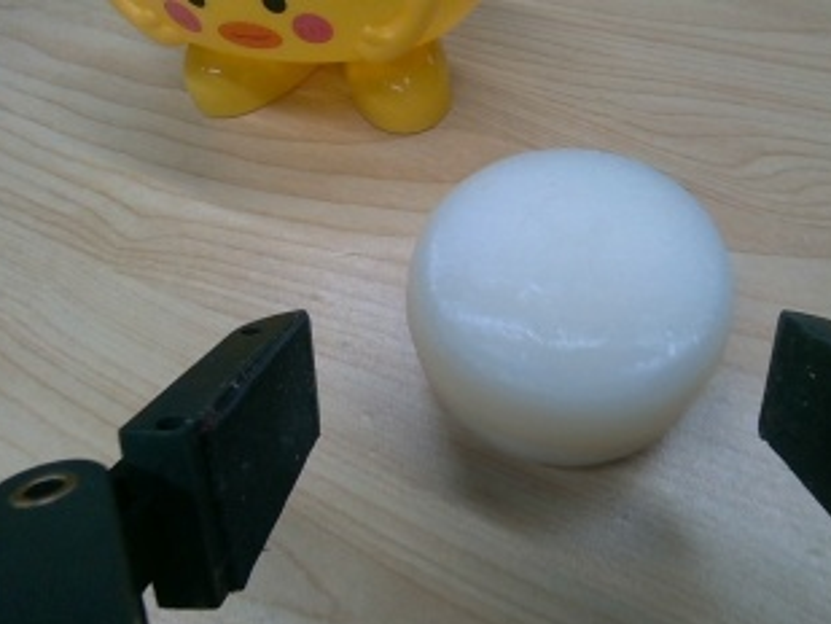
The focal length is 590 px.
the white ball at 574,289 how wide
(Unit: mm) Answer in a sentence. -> From the image, the width of the white ball at 574,289 is estimated at 61 millimetres.
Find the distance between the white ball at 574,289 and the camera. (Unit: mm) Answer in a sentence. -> Relative to the camera, the white ball at 574,289 sits at a depth of 109 millimetres.
